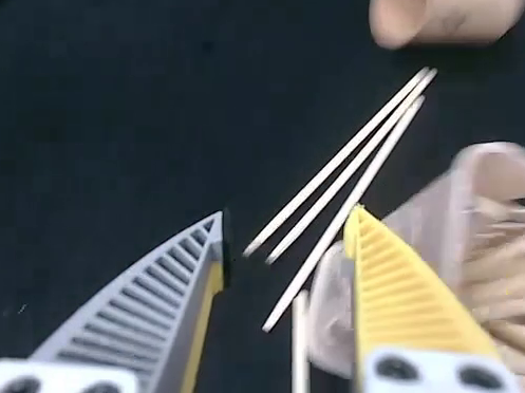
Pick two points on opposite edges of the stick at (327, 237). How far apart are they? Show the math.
True span ≈ 18.8 cm
Endpoints: (265, 331), (421, 97)
Span in pixels = √((421 − 265)² + (331 − 97)²) = 281 px
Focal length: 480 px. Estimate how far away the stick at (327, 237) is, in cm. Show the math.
Depth = focal length × true span / span in pixels = 480 × 18.8 / 281 = 32.1 cm
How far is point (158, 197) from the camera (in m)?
0.284
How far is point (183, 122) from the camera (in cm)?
30.4
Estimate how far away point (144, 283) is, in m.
0.097
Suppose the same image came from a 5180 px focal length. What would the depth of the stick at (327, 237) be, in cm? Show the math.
Depth = focal length × true span / span in pixels = 5180 × 18.8 / 281 = 346.6 cm
